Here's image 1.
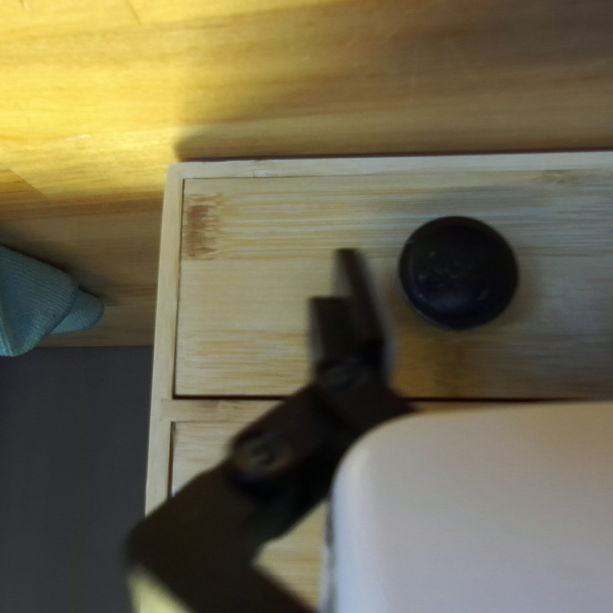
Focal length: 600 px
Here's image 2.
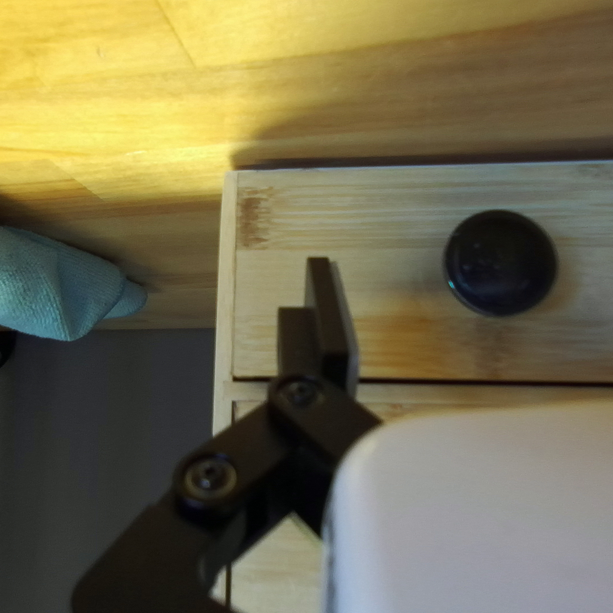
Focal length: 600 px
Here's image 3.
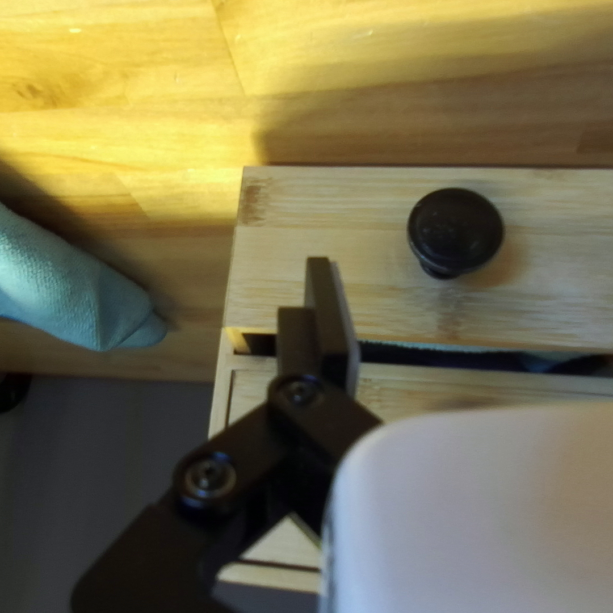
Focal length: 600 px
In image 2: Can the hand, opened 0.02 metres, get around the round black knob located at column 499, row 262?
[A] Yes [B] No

B

